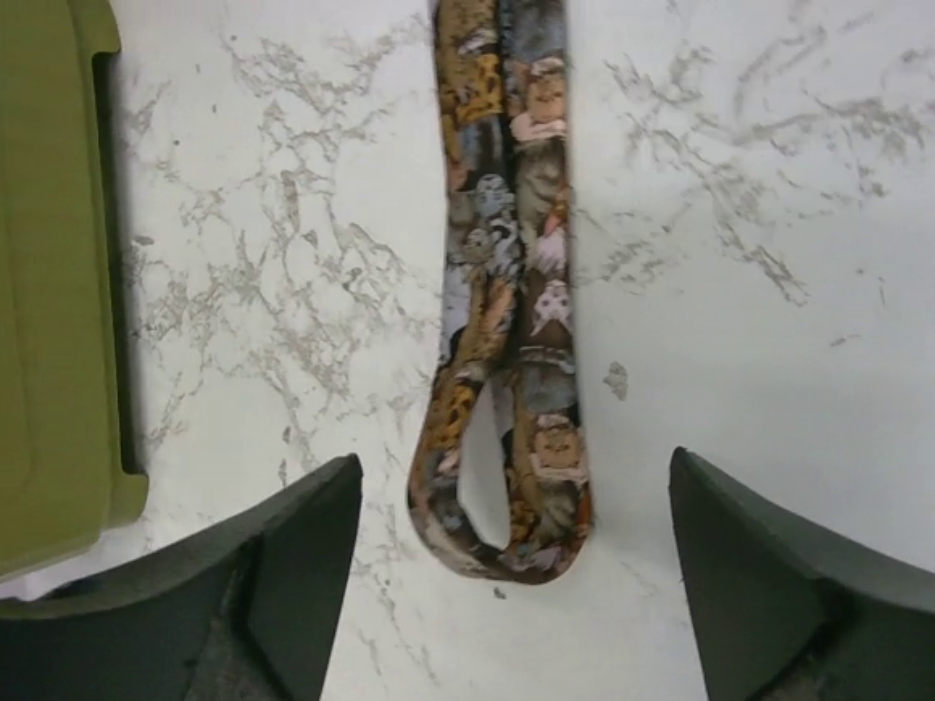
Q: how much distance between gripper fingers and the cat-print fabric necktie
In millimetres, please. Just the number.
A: 119
